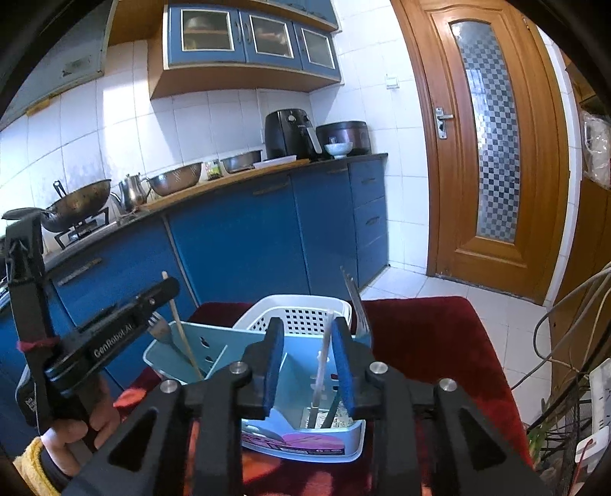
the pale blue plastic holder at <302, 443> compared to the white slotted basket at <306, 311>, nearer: the pale blue plastic holder
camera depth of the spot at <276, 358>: 9.5 cm
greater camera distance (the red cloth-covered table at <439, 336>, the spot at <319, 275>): the spot at <319, 275>
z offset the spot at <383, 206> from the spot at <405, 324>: 105.4 cm
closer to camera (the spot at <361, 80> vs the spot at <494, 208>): the spot at <494, 208>
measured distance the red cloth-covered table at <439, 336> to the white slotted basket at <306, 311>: 21.1 cm
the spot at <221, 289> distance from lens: 72.0 cm
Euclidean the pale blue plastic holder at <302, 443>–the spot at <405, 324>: 26.3 cm
